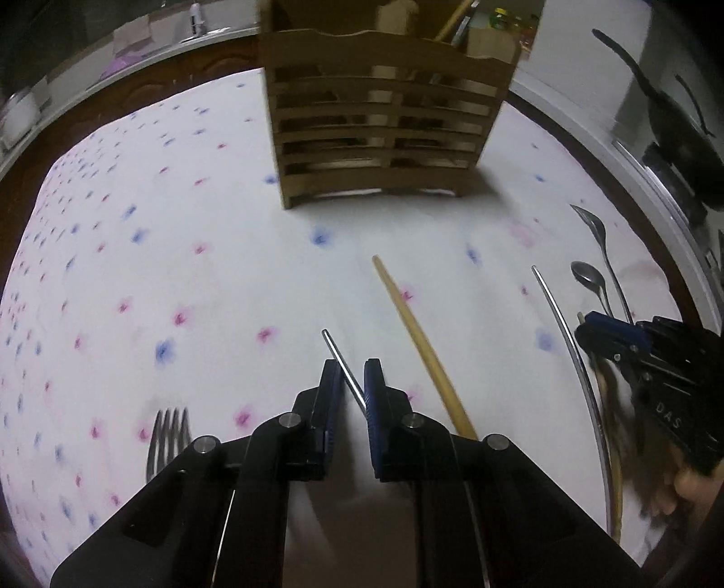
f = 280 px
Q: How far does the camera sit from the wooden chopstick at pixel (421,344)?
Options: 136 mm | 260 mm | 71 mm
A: 136 mm
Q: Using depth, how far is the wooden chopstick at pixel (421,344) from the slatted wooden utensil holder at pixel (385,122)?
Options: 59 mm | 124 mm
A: 124 mm
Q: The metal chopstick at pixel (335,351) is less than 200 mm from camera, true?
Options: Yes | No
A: Yes
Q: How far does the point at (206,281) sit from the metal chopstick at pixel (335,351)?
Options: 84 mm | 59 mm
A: 84 mm
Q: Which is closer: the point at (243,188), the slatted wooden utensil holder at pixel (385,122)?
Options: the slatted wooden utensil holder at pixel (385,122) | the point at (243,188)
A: the slatted wooden utensil holder at pixel (385,122)
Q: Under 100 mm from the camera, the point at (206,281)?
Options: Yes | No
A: No
